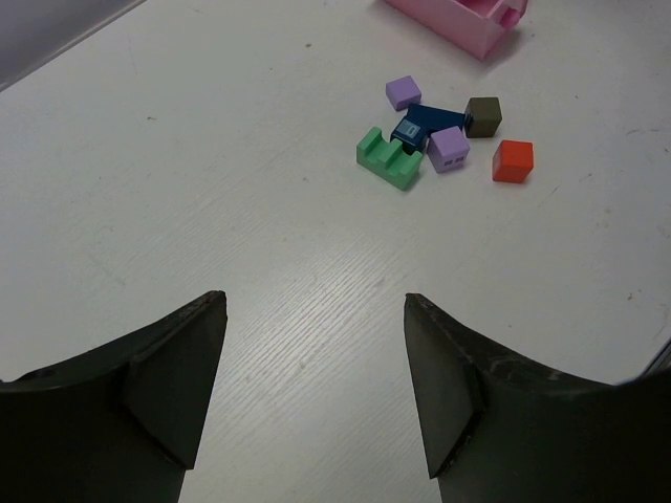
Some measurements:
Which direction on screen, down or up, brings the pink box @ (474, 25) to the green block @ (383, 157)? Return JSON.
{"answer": "down"}
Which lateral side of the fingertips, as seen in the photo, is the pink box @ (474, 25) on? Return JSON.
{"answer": "right"}
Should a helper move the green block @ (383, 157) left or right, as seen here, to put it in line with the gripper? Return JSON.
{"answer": "left"}
